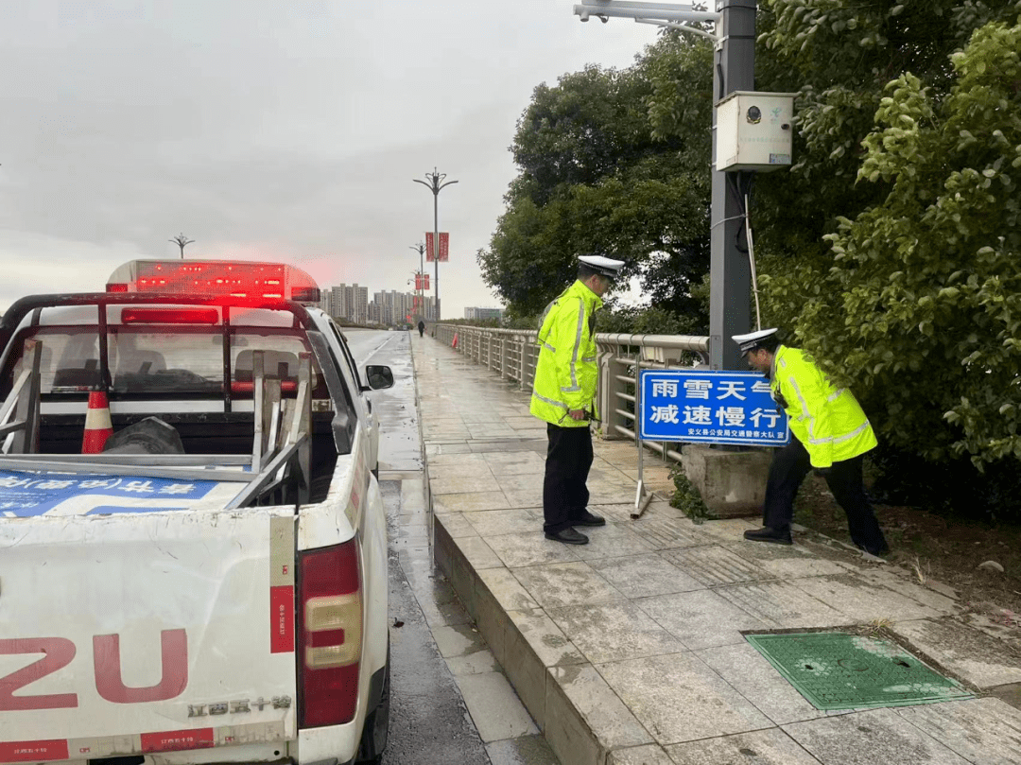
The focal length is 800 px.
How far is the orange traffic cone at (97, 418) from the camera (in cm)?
382.2
